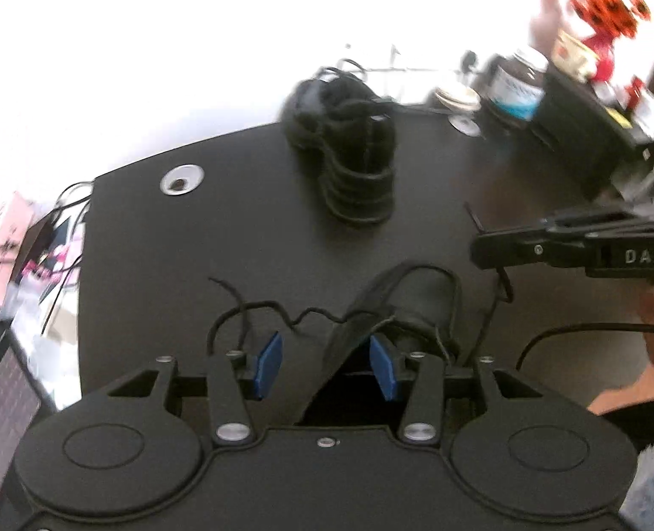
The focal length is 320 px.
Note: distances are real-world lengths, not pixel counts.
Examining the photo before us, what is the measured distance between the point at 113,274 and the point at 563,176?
724 millimetres

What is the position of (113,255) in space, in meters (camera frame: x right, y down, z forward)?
(-0.260, -0.012, 0.325)

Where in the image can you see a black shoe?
(415, 302)

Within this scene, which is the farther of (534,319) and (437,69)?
(437,69)

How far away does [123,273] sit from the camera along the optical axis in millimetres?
313

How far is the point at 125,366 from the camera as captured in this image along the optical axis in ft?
0.851

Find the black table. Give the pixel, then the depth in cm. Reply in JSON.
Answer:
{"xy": [198, 251], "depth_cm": 33.5}

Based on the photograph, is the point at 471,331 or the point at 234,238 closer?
the point at 471,331

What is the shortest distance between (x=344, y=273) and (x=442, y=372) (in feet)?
0.784

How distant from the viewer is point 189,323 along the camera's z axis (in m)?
0.290

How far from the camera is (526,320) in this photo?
0.304 meters

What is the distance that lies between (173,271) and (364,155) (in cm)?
23.5

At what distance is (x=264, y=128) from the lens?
0.459m

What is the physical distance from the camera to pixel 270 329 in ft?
0.958

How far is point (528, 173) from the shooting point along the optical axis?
442 millimetres

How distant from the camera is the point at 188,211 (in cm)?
36.4

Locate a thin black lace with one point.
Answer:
(257, 306)

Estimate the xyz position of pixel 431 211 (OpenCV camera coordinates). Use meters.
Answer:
(0.131, -0.067, 0.379)

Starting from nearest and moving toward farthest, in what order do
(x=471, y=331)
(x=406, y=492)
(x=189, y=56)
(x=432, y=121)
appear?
(x=406, y=492)
(x=471, y=331)
(x=189, y=56)
(x=432, y=121)

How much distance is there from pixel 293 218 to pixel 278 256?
0.181 feet
